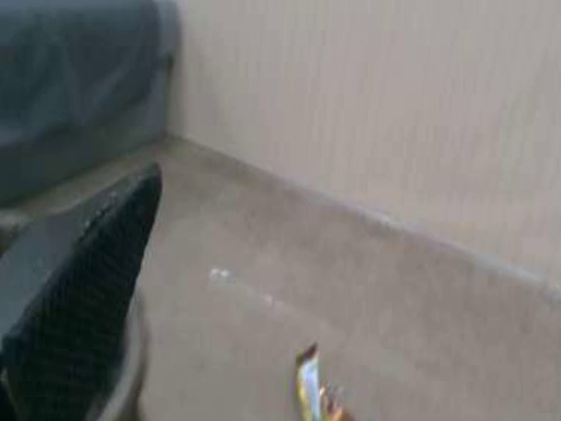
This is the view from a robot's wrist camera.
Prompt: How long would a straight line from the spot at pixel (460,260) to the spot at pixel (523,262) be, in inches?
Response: Somewhere around 5.7 inches.

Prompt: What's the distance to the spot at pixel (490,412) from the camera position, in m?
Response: About 0.740 meters.

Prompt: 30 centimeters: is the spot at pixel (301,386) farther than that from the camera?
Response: Yep

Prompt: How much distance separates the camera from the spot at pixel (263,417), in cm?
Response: I'd say 68.8 centimeters.

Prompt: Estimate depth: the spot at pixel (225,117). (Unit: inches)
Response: The camera is 51.6 inches from the spot at pixel (225,117).

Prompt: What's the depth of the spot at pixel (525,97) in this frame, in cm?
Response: That's 98.8 centimeters.

